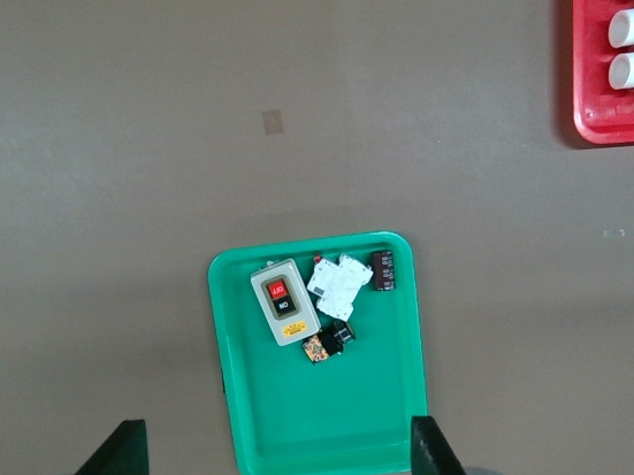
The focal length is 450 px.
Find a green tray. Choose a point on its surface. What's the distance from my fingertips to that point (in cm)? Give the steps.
Where the fingertips would meet: at (281, 426), depth ≈ 16.4 cm
Green tray: at (327, 420), depth ≈ 62.5 cm
Forward = object depth - fingertip depth = 62.5 - 16.4 = 46.1 cm
Right of the fingertips ≈ 3.5 cm
Down from the fingertips ≈ 16.6 cm
Distance = sqrt(forward^2 + right^2 + down^2) = sqrt(46.1^2 + 3.5^2 + 16.6^2) = 49.1 cm
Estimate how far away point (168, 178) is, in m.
0.579
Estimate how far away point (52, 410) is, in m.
0.622
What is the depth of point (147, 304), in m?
0.602
